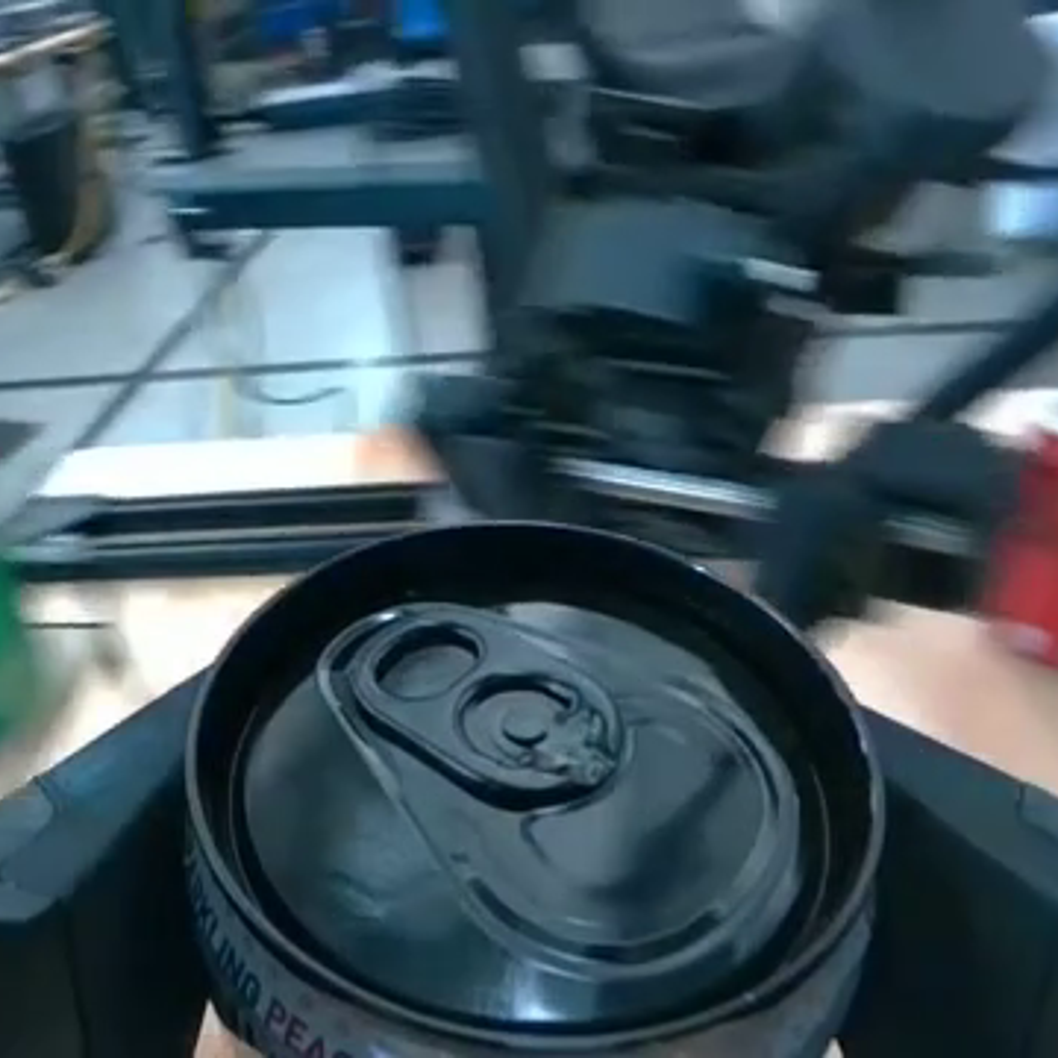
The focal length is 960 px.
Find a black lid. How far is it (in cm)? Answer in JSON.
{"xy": [515, 806], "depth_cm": 7.1}
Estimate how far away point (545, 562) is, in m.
0.09
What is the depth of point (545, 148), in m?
0.49
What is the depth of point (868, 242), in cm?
28.5
